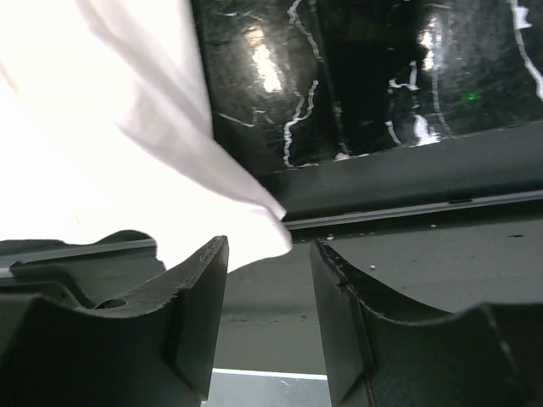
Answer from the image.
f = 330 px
| sensor-to-spot at [5, 280] distance | 289 mm |
| viewer distance to the spot at [116, 58] | 137 mm |
| direct distance the spot at [5, 280]–the spot at [36, 269] | 39 mm |
| depth at the spot at [36, 269] | 278 mm |
| the spot at [394, 14] / the spot at [281, 331] distance | 194 mm |
